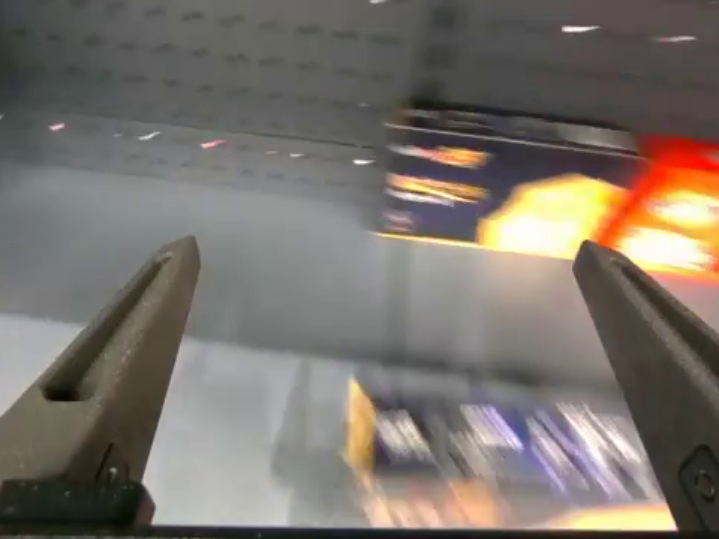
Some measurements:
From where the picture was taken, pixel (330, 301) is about 37.3 centimetres away.
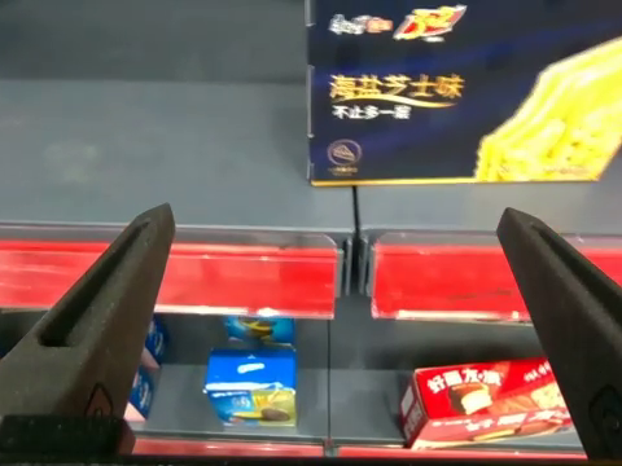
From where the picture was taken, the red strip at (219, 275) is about 21.4 centimetres away.
